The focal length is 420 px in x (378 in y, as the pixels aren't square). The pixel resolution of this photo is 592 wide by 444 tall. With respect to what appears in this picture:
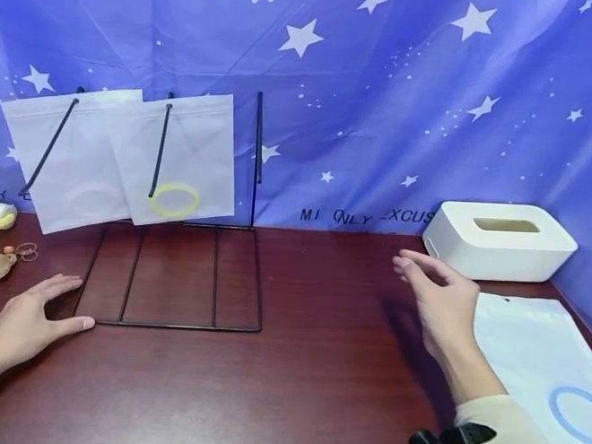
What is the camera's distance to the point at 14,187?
616mm

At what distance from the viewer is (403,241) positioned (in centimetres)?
79.2

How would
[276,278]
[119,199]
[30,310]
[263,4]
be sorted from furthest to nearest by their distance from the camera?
1. [276,278]
2. [119,199]
3. [30,310]
4. [263,4]

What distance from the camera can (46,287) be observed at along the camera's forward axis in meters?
0.512

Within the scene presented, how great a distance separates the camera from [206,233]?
2.321 feet

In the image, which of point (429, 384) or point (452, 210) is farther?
point (452, 210)

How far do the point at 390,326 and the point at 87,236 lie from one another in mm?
489

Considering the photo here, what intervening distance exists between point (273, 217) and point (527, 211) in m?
0.405

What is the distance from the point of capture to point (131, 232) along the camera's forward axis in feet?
2.208

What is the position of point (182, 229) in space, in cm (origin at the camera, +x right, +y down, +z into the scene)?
(-19.3, 1.5, 69.4)

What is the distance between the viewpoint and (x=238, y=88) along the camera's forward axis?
516 mm

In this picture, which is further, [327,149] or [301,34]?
[327,149]

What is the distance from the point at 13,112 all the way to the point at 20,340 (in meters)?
0.292

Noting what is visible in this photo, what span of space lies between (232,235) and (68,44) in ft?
1.344

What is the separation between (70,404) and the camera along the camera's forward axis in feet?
1.520

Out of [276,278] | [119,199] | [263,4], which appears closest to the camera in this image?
[263,4]

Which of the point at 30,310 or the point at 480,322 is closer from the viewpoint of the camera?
the point at 30,310

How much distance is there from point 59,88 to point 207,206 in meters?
0.282

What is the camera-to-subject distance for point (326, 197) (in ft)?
2.395

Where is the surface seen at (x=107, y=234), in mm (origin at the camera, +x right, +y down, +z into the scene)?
(-311, 26, 659)

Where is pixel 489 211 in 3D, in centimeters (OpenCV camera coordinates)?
(30.4, -2.1, 73.0)

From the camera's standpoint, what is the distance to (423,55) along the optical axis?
1.887ft

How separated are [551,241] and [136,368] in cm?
63.1
